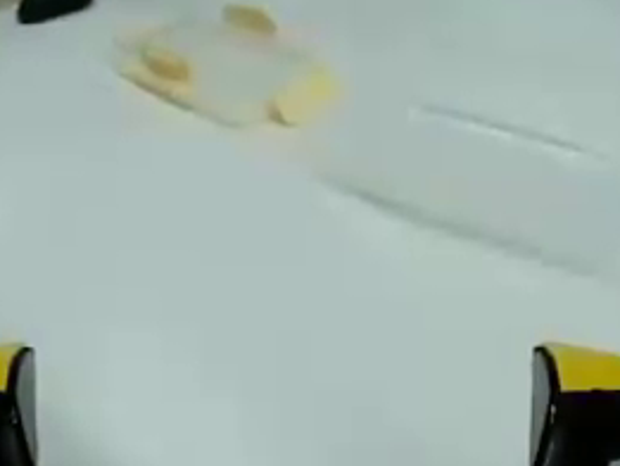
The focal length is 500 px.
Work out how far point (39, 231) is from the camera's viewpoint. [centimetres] 26.5 centimetres.
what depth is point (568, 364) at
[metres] 0.095 metres.
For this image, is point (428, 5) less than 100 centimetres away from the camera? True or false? True.
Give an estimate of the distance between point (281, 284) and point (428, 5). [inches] 15.0 inches.
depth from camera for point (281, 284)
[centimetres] 24.6 centimetres.
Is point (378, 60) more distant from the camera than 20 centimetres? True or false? True.
